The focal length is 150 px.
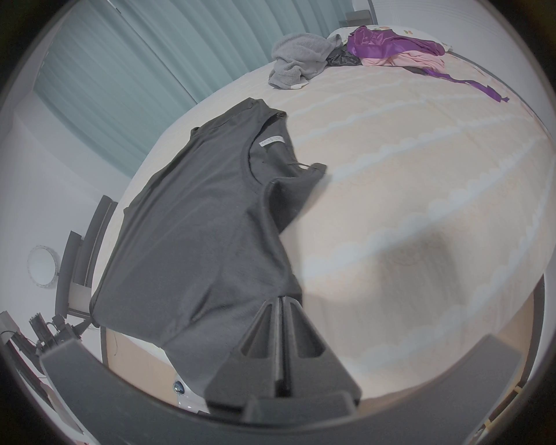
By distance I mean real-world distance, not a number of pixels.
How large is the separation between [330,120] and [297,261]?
187mm

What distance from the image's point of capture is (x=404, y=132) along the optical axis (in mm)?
120

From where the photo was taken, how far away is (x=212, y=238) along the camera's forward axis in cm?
15.0

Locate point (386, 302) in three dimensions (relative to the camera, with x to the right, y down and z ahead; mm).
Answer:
(69, 51, 76)

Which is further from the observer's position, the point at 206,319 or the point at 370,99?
the point at 370,99

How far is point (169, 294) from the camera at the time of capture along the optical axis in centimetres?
14.2

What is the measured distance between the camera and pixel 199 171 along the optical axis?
24.2 cm

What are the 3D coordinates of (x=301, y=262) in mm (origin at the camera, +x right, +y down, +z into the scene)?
(18, 30, 110)

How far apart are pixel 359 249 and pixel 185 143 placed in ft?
1.709

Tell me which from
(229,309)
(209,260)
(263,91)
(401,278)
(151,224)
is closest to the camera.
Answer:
(401,278)

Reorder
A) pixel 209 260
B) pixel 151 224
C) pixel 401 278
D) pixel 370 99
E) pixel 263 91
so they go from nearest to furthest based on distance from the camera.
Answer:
pixel 401 278, pixel 209 260, pixel 370 99, pixel 151 224, pixel 263 91

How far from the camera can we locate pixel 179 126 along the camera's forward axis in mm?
666

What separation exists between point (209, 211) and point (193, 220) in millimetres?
26

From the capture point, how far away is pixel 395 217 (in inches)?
3.76

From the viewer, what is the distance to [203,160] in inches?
10.04

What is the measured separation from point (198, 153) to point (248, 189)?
0.683 ft

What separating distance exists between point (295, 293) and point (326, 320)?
0.028m

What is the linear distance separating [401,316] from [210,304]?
0.150m

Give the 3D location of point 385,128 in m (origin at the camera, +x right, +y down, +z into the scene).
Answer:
(0.125, -0.110, 0.133)

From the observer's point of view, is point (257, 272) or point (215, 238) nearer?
point (257, 272)

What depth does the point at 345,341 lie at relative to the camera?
0.249 feet

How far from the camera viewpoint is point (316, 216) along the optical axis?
12.3 cm
